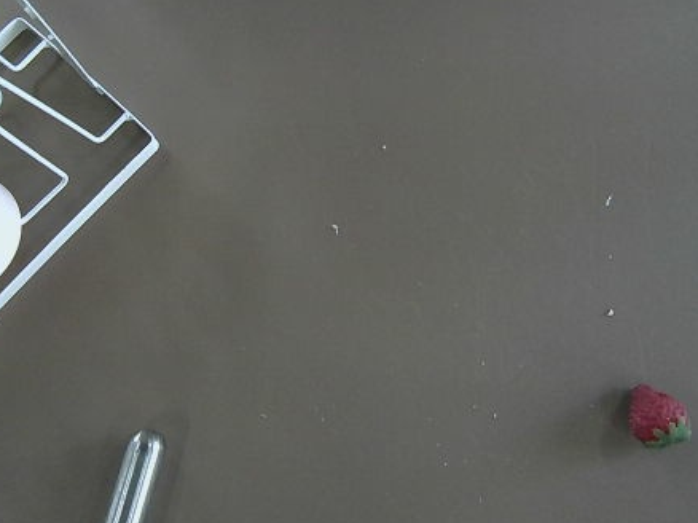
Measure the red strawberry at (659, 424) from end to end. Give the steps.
Physical size ≈ 3.0 cm
Opposite edges: (659, 393), (659, 447)
Size in pixels = 447 - 393 = 54 px
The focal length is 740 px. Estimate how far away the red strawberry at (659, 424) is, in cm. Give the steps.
Depth = focal length × physical size / size in pixels = 740 × 3.0 / 54 = 41.1 cm
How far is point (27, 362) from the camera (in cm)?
45.9
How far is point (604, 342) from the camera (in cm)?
45.6
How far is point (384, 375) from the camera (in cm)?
45.4
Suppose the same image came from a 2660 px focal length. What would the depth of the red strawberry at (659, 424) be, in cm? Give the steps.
Depth = focal length × physical size / size in pixels = 2660 × 3.0 / 54 = 147.8 cm
